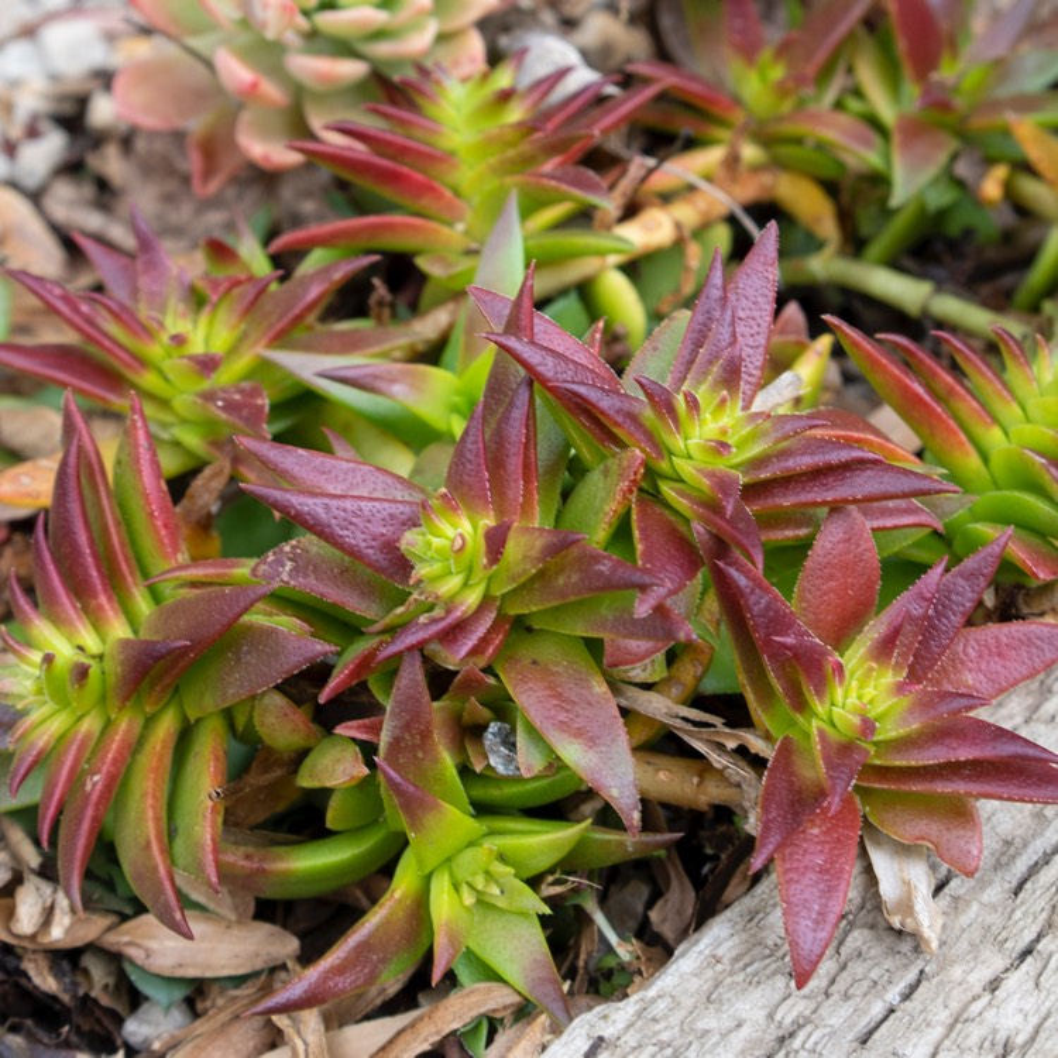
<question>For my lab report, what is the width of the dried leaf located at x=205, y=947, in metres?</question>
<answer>0.012 metres</answer>
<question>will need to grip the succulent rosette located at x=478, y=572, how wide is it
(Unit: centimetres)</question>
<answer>8.0 centimetres</answer>
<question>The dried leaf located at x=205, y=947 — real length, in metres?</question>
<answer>0.038 metres</answer>
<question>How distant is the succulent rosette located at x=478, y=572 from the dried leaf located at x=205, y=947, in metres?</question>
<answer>0.098 metres</answer>
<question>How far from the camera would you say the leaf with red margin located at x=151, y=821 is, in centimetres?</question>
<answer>30.8 centimetres</answer>
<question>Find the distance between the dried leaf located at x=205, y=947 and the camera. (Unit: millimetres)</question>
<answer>337 millimetres</answer>
